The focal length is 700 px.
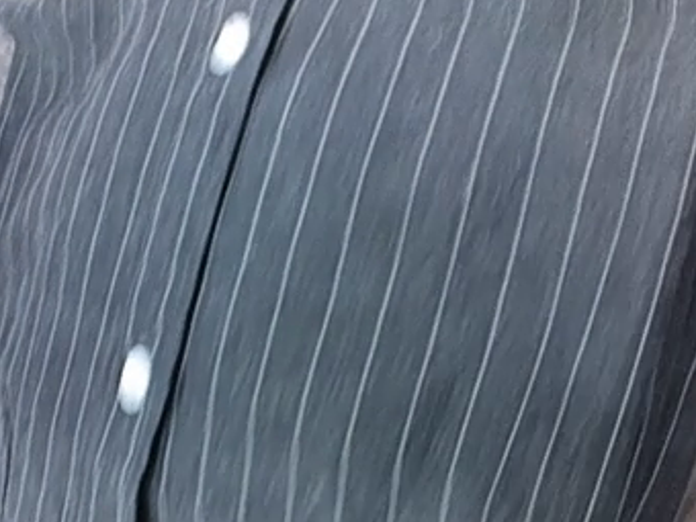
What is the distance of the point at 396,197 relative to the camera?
0.146 meters

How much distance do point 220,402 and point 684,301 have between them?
10.5 centimetres

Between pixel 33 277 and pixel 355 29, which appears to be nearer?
pixel 355 29

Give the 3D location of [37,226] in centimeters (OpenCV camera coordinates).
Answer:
(-10.0, -1.3, 21.2)

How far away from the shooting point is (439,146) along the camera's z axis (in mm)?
144

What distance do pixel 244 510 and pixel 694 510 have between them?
0.337 feet

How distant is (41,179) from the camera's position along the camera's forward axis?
0.709 ft

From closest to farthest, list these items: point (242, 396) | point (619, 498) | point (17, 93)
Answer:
point (619, 498)
point (242, 396)
point (17, 93)

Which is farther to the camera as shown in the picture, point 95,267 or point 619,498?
point 95,267

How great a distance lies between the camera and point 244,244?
16.0cm

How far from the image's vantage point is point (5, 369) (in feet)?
0.701

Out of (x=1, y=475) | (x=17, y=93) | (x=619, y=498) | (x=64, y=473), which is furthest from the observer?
(x=17, y=93)

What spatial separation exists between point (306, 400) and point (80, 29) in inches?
6.18

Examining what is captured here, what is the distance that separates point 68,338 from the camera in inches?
7.57

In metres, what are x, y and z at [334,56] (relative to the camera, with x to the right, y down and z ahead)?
(-0.003, -0.048, 0.161)

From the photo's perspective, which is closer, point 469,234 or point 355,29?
point 469,234

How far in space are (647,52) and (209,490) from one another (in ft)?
0.457

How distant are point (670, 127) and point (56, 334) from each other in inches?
6.79

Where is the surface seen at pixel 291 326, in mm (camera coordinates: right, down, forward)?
(-12, 14, 151)

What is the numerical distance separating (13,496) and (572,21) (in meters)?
0.209

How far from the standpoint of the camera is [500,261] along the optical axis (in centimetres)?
13.6

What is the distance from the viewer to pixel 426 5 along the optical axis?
0.504 ft

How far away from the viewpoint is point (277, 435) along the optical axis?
15.1 cm
